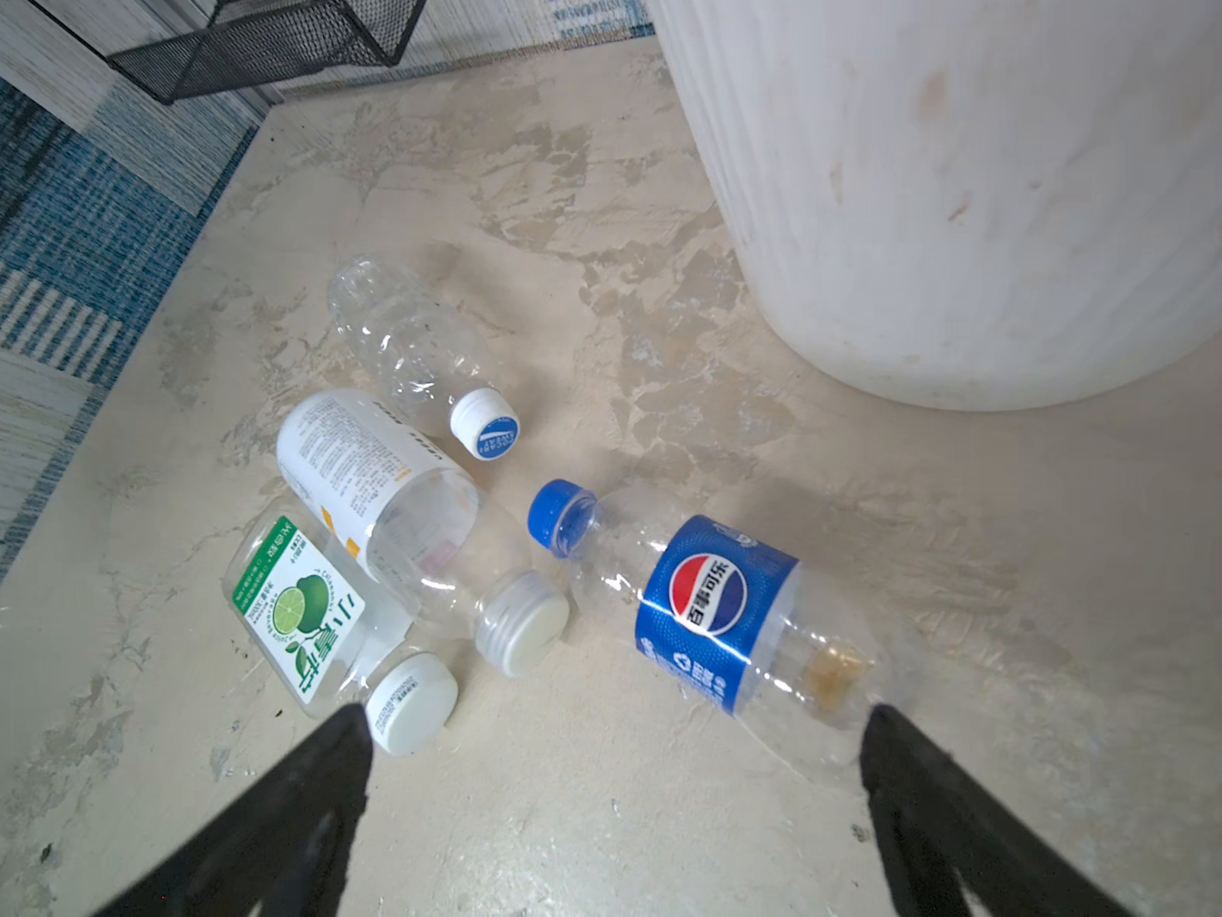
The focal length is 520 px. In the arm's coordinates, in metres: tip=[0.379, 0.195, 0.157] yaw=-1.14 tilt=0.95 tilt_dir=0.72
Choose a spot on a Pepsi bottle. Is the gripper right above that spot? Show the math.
Pepsi bottle: at (776, 640)
Going straight down, the gripper lands at: (747, 728)
Error right in the picture ≈ 0.022 m
Error up in the picture ≈ 0.025 m
Picture right, in the arm's axes = (cos(yaw), sin(yaw)) = (cos(-1.14), sin(-1.14)) = (0.418, -0.909)
Picture up, in the arm's axes = (-sin(yaw), cos(yaw)) = (0.909, 0.418)
Move = error right × picture right + error up × picture up = 0.022 × (0.418, -0.909) + 0.025 × (0.909, 0.418) = (0.032, -0.010) m
New position = tip + move = (0.379, 0.195) + (0.032, -0.010) = (0.411, 0.185) m
Distance to move = √(0.032² + (-0.010)²) = 0.034 m
Lined up (within 0.02 m)? 0.034 ≥ 0.02, so no
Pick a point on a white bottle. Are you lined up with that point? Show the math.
White bottle: at (419, 347)
Going straight down, the gripper lands at: (747, 728)
Error right in the picture ≈ -0.146 m
Error up in the picture ≈ 0.169 m
Picture right, in the arm's axes = (cos(yaw), sin(yaw)) = (cos(-1.14), sin(-1.14)) = (0.418, -0.909)
Picture up, in the arm's axes = (-sin(yaw), cos(yaw)) = (0.909, 0.418)
Move = error right × picture right + error up × picture up = -0.146 × (0.418, -0.909) + 0.169 × (0.909, 0.418) = (0.093, 0.203) m
New position = tip + move = (0.379, 0.195) + (0.093, 0.203) = (0.472, 0.398) m
Distance to move = √(0.093² + 0.203²) = 0.223 m
Lined up (within 0.02 m)? 0.223 ≥ 0.02, so no
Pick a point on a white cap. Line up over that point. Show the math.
White cap: at (485, 424)
Going straight down, the gripper lands at: (747, 728)
Error right in the picture ≈ -0.110 m
Error up in the picture ≈ 0.129 m
Picture right, in the arm's axes = (cos(yaw), sin(yaw)) = (cos(-1.14), sin(-1.14)) = (0.418, -0.909)
Picture up, in the arm's axes = (-sin(yaw), cos(yaw)) = (0.909, 0.418)
Move = error right × picture right + error up × picture up = -0.110 × (0.418, -0.909) + 0.129 × (0.909, 0.418) = (0.071, 0.154) m
New position = tip + move = (0.379, 0.195) + (0.071, 0.154) = (0.450, 0.349) m
Distance to move = √(0.071² + 0.154²) = 0.170 m
Lined up before moving (within 0.02 m)? 0.170 ≥ 0.02, so no
